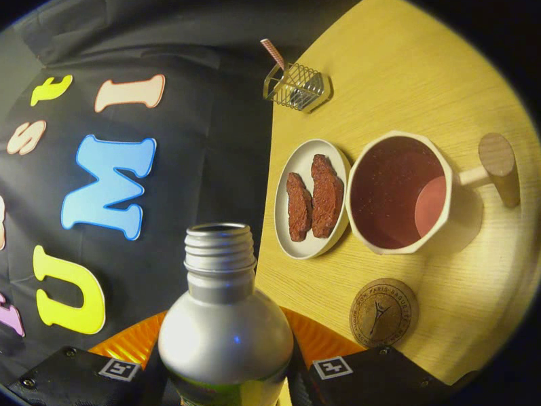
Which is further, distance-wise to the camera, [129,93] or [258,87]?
[258,87]

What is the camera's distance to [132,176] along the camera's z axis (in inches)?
21.77

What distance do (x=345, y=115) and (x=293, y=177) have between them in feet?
0.527

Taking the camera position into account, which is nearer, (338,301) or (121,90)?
(338,301)

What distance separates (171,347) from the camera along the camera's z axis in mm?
72

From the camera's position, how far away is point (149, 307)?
0.486 meters

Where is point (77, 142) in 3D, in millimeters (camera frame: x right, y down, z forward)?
(-624, -262, 510)

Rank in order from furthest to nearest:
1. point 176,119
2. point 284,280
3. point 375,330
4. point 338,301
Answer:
point 176,119 → point 284,280 → point 338,301 → point 375,330

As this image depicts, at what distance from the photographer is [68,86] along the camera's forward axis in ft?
1.703

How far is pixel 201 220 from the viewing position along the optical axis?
1.937ft

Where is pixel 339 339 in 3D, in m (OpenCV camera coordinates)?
(0.040, 0.078, 0.091)

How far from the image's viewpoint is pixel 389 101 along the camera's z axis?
235 millimetres

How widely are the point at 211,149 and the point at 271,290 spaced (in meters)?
0.488

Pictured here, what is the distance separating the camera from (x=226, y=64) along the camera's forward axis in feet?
2.405

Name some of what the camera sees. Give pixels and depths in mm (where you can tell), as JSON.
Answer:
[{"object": "bottle", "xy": [225, 349], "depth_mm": 70}, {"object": "cup", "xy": [398, 193]}, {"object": "coaster", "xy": [383, 312], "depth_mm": 179}, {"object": "desk", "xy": [398, 72]}]

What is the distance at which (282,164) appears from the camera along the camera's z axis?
1.800 ft

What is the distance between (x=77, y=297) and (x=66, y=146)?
580 millimetres

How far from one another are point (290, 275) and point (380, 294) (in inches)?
7.63
